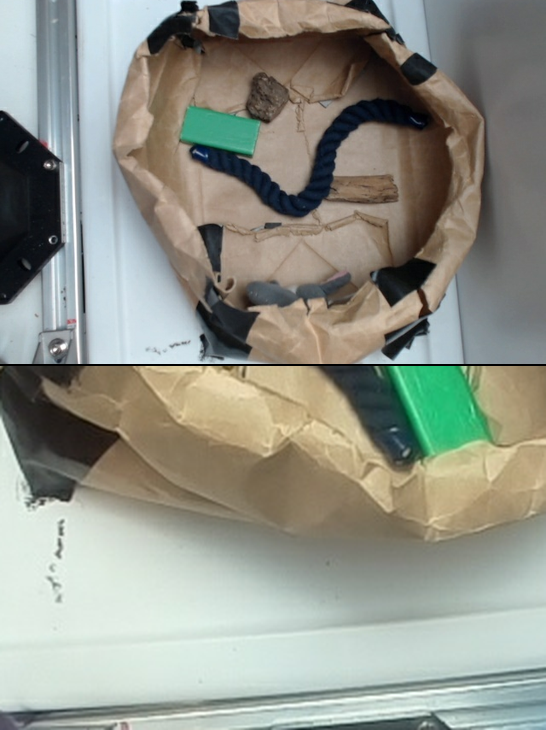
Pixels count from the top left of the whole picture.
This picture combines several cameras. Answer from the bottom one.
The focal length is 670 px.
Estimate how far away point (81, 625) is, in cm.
28.9
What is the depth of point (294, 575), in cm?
28.9
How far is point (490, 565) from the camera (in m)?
0.288
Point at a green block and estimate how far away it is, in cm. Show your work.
Pixel: (433, 391)
Opposite edges: (403, 407), (466, 378)
Apparent size = √((466 − 403)² + (407 − 378)²) = 69 px
Real size ≈ 2.9 cm
Depth = focal length × real size ÷ apparent size = 670 × 2.9 ÷ 69 = 28.2 cm
